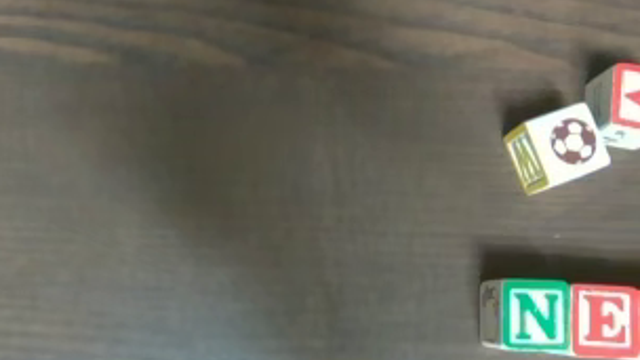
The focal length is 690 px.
<question>Distance from point (563, 180) to point (192, 255)?
A: 5 inches
B: 9 inches
C: 7 inches</question>
<answer>C</answer>
<question>Estimate the camera's range to point (445, 224).
A: 66 inches
B: 22 inches
C: 13 inches
D: 38 inches</question>
<answer>C</answer>
<question>Not the pixel distance, the real one: how far is point (445, 224) from point (278, 222)?
A: 2 inches
B: 3 inches</question>
<answer>B</answer>
<question>Looking at this photo, what's the depth of the soccer-ball cube at (563, 148)?
A: 4 inches
B: 12 inches
C: 6 inches</question>
<answer>B</answer>
<question>Estimate, in the real 3D scene, the distance from the soccer-ball cube at (563, 148) to point (188, 352).
A: 7 inches
B: 3 inches
C: 5 inches
D: 2 inches</question>
<answer>A</answer>
<question>From this vantage point, how far off is point (253, 177)?
A: 7 inches
B: 12 inches</question>
<answer>B</answer>
<question>I'd like to know the distance between point (253, 177) and point (85, 314). A rough figure will do.</question>
<answer>4 inches</answer>
